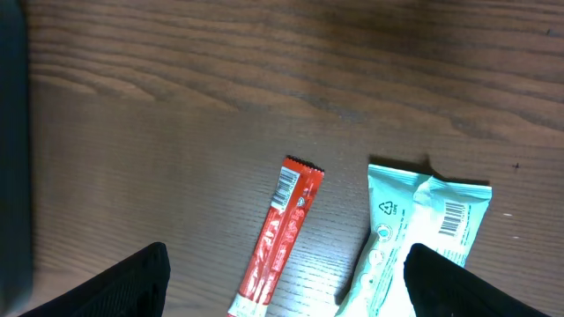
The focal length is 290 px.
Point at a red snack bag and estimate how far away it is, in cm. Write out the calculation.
Position in the image: (300, 179)
Edges: (259, 237), (290, 249)
Span in pixels = √((290 − 259)² + (249 − 237)²) = 33 px
Actual span ≈ 2.7 cm
Depth = focal length × actual span / span in pixels = 290 × 2.7 / 33 = 23.7 cm
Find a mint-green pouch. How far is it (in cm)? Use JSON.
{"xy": [427, 210], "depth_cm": 19.3}
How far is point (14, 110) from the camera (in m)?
0.262
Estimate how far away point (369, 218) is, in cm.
22.5
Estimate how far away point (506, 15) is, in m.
0.193
